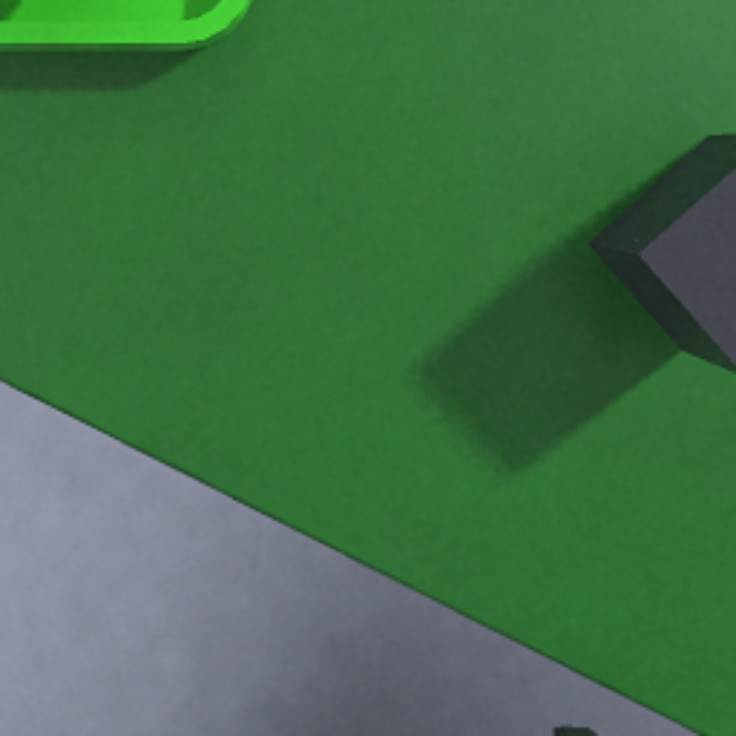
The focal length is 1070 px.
[INFO] pixel column 559, row 518 depth (inches): 13.5
[INFO] depth at pixel column 58, row 329 (inches): 12.5
[INFO] camera-to-pixel column 217, row 64 distance (inches): 12.2
[INFO] pixel column 524, row 444 depth estimate (inches): 13.3
[INFO] pixel column 559, row 518–pixel column 58, row 329 distance (inches): 6.6
[INFO] real distance pixel column 217, row 64 to pixel column 524, row 444 (inches): 5.8
